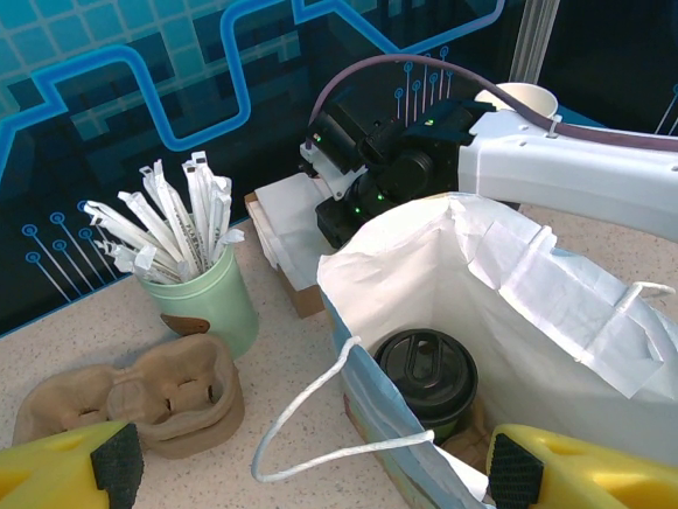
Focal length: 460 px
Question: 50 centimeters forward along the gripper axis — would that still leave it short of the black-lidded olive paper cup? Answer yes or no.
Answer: No.

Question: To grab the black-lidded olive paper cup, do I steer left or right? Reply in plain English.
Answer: With the gripper as reference, the black-lidded olive paper cup sits to the right.

